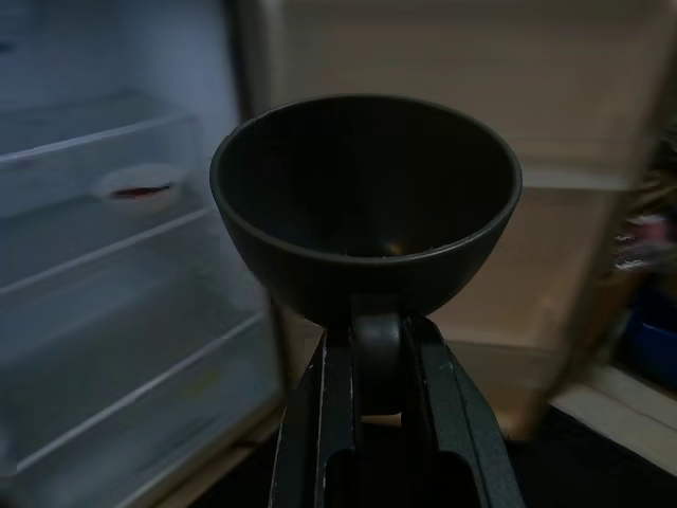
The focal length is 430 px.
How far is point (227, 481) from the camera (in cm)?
76.1
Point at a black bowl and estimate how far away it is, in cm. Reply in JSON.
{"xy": [349, 195], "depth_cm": 17.2}
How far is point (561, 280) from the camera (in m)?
0.54
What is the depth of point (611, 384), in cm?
95.7
